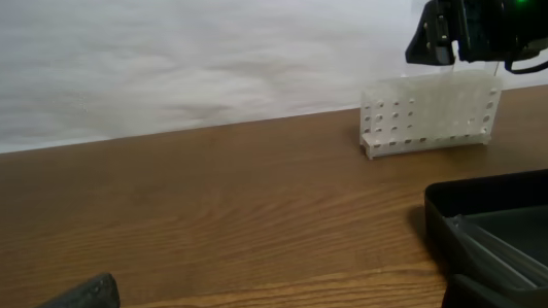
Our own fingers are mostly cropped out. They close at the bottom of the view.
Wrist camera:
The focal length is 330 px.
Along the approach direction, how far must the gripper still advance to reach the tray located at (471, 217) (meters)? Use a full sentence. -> The tray located at (471, 217) lies ahead of the gripper tips, along the gripper axis, by 0.224 meters.
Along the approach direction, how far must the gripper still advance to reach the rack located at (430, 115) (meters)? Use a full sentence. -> The rack located at (430, 115) lies ahead of the gripper tips, along the gripper axis, by 0.375 meters.
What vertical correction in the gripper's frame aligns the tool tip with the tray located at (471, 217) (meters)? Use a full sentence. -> The up/down move of the end effector in its own frame that lines it up with the tray located at (471, 217) is 0.122 meters down.
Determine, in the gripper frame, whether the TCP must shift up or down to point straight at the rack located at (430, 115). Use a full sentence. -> To aim directly at the rack located at (430, 115), the end effector must shift, in its own frame, down.
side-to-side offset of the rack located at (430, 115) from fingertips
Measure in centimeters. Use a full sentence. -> I need to move sideways to line up with the rack located at (430, 115), and the move is 19.6 centimeters right.
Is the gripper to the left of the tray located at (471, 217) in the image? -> yep
